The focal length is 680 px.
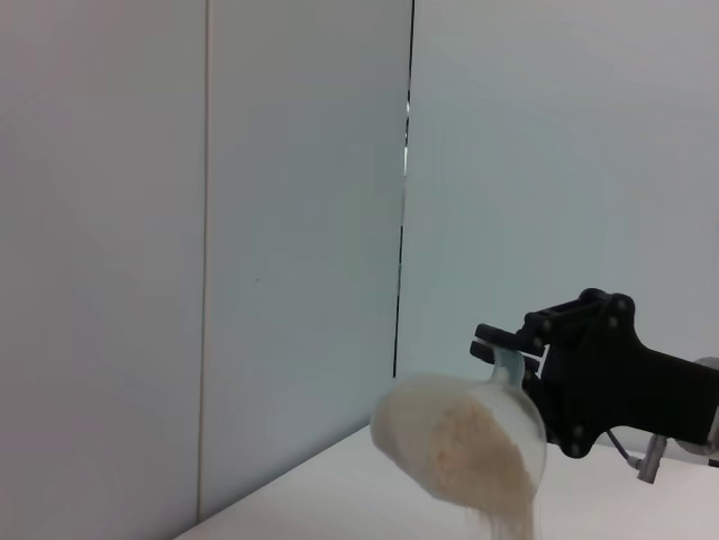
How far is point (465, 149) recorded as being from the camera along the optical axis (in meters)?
0.90

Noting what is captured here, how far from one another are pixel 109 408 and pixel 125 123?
21.6 cm

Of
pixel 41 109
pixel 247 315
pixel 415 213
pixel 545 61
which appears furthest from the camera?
pixel 415 213

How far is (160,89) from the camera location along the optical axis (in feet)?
1.76

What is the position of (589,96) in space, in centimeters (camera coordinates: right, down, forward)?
(28.1, -21.0, 81.9)

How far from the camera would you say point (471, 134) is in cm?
89.0

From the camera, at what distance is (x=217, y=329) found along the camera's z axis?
625mm

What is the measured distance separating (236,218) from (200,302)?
0.09 m

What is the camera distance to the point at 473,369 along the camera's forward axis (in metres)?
0.92

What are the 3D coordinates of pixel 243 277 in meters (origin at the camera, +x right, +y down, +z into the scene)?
(-0.103, 0.004, 0.648)

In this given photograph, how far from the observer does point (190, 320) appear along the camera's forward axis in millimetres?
592

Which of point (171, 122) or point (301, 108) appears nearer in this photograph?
point (171, 122)

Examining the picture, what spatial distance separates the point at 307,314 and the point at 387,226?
0.21 m

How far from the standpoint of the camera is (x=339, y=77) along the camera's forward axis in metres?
0.76

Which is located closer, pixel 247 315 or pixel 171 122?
pixel 171 122

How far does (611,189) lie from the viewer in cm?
81.8

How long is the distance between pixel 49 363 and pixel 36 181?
4.93 inches
